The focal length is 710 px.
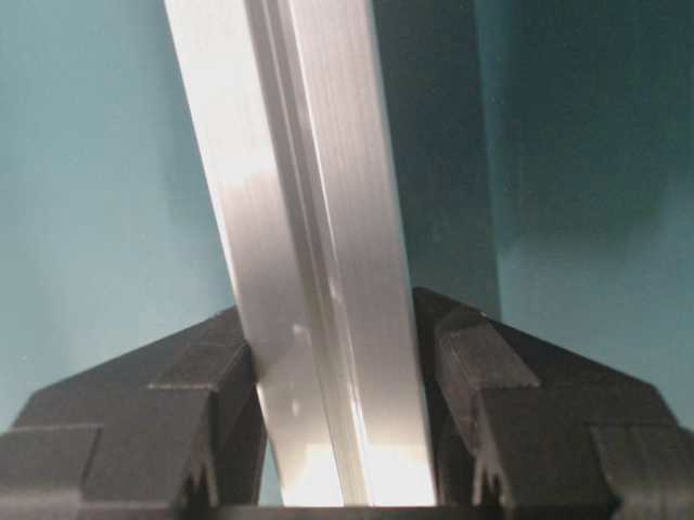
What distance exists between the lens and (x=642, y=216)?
161 millimetres

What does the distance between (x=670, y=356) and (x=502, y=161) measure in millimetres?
67

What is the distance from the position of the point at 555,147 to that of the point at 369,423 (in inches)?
2.99

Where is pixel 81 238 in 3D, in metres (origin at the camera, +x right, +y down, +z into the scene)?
(-0.064, -0.008, 0.172)

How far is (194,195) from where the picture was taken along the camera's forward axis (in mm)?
167

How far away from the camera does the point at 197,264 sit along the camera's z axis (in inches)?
6.87

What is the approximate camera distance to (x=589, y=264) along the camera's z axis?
16.6 cm

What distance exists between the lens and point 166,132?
16.1 cm

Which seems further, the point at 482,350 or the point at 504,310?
the point at 504,310

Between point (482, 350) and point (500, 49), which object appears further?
point (500, 49)

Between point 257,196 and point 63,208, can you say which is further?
point 63,208

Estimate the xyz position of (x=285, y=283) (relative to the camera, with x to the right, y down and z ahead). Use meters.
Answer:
(-0.009, 0.002, 0.114)

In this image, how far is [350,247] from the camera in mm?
114

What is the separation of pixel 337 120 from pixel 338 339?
0.037 metres

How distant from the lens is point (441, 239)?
16.6cm

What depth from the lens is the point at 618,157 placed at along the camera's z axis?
156 mm

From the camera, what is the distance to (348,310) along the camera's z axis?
11.7cm

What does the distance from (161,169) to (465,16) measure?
7.6 cm

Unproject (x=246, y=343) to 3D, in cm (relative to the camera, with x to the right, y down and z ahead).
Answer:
(-1.6, 1.2, 11.6)

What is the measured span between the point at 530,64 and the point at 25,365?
0.146 m
